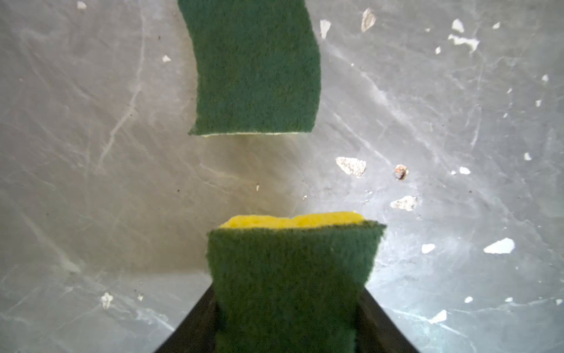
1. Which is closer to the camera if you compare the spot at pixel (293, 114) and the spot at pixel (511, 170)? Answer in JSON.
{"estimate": "spot at pixel (293, 114)"}
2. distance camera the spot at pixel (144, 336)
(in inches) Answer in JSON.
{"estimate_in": 5}
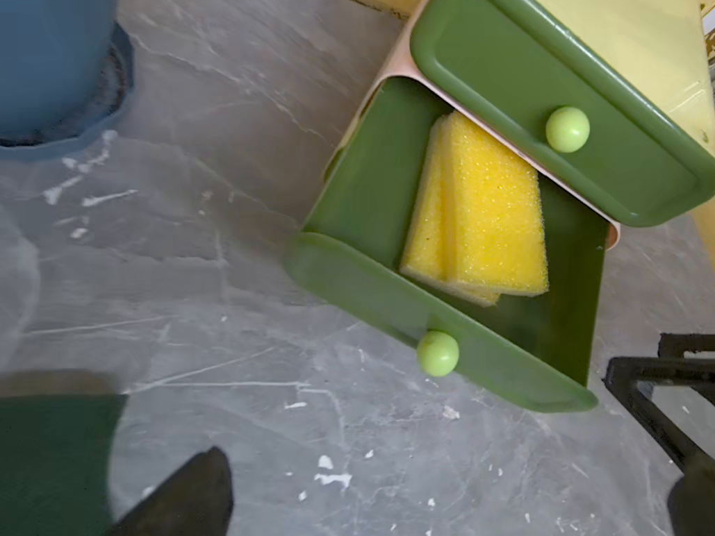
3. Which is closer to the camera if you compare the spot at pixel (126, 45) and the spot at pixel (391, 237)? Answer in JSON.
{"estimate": "spot at pixel (391, 237)"}
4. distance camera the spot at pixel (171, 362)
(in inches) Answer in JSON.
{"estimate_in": 12}
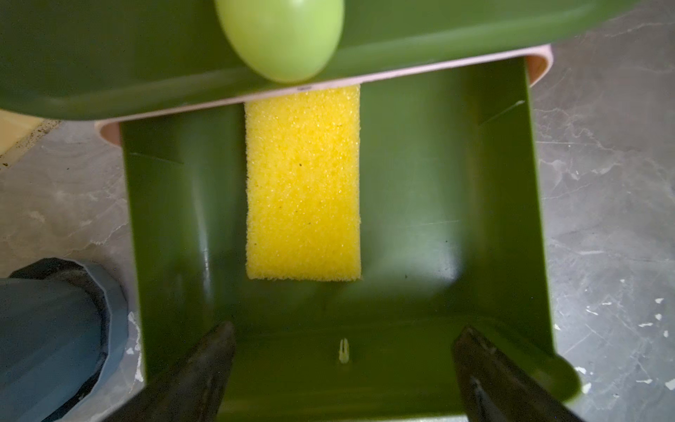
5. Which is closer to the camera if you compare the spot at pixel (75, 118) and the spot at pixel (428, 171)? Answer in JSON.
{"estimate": "spot at pixel (75, 118)"}
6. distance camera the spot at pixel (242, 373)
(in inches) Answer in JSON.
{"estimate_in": 5}
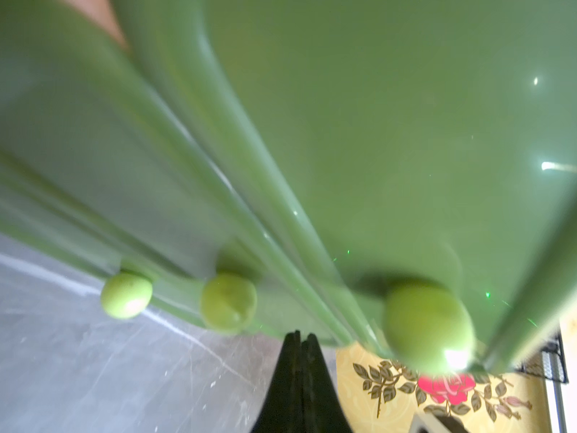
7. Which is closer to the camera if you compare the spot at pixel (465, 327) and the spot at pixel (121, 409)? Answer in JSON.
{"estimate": "spot at pixel (465, 327)"}
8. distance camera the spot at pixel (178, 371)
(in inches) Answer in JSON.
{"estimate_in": 8}
